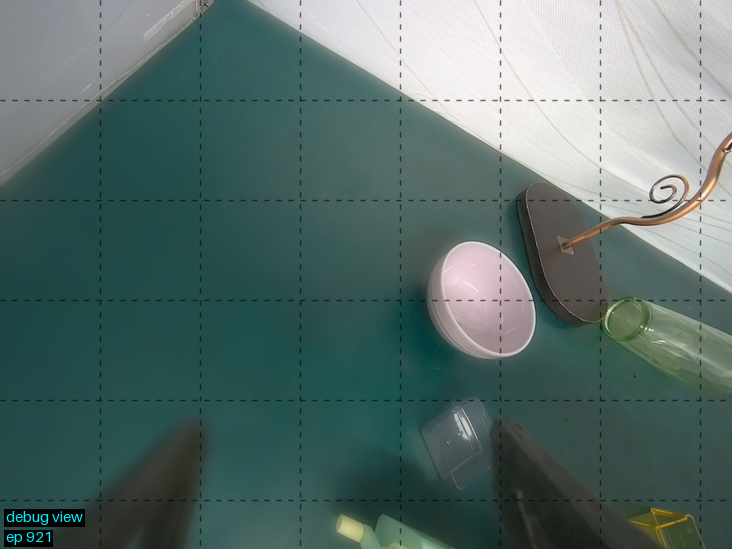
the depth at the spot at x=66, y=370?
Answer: 22.0 cm.
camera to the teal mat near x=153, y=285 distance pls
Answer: 26.3 cm.
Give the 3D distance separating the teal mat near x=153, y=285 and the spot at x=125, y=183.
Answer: 10.5 cm.
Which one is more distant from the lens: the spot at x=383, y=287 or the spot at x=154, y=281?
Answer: The spot at x=383, y=287.
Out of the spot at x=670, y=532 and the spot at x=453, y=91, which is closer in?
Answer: The spot at x=670, y=532.
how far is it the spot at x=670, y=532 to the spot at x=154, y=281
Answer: 58.0 cm.
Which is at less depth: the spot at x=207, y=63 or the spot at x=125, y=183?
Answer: The spot at x=125, y=183.
